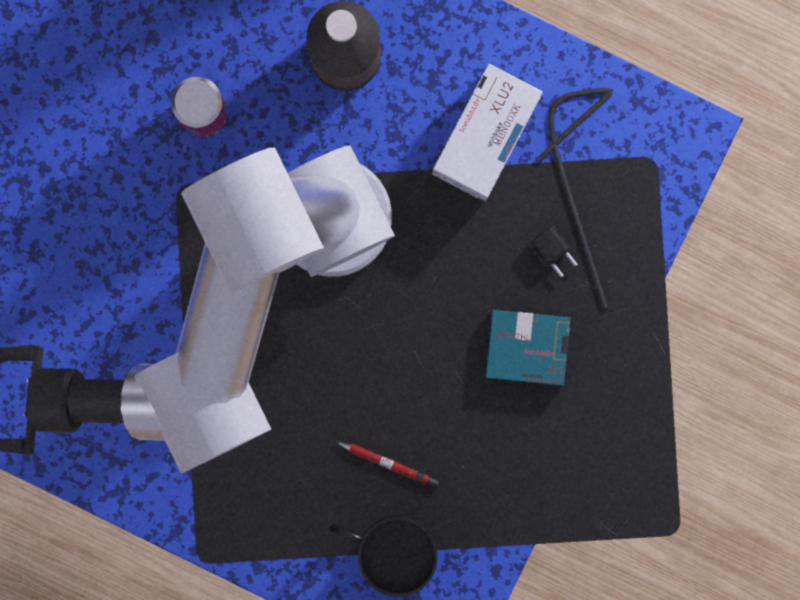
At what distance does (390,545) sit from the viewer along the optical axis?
386.9 centimetres

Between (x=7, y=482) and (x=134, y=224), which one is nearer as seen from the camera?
(x=134, y=224)

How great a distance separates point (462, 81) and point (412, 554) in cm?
51.3

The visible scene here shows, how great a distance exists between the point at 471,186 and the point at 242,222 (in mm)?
528

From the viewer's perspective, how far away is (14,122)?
389.0 cm

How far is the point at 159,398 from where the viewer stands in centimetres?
347.5

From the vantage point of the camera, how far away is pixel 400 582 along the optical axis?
3868mm

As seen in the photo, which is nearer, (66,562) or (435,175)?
(435,175)

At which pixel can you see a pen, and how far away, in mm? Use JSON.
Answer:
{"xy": [390, 464], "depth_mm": 3867}

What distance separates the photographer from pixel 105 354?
388.1 cm

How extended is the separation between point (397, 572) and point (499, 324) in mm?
288

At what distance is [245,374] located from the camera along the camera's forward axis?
3.459 meters

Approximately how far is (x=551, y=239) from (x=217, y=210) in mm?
620

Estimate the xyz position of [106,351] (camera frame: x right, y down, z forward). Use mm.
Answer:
(-316, 56, 3881)

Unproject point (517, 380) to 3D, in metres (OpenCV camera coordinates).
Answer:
(0.126, 0.086, 3.852)

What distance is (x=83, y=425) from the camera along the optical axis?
3878mm

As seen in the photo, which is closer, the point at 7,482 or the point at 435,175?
the point at 435,175

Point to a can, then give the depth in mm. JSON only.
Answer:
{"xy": [199, 107], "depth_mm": 3757}

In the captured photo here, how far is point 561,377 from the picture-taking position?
3.852 meters
